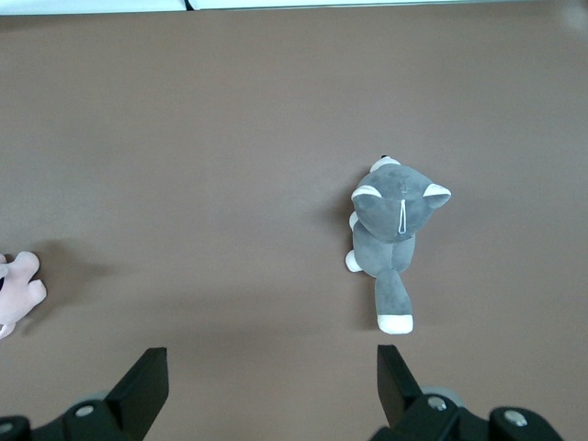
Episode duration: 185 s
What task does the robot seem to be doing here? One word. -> Grasping
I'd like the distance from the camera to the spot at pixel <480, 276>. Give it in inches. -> 25.4 inches
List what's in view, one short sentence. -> A grey and white plush animal, part of a pink plush, and two black gripper fingers are visible on a plain brownish surface.
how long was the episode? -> 185 s
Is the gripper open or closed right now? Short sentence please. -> The gripper is open, with a wide gap between its fingers.
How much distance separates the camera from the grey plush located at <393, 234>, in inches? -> 20.2 inches
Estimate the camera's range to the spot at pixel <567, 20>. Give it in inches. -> 25.8 inches
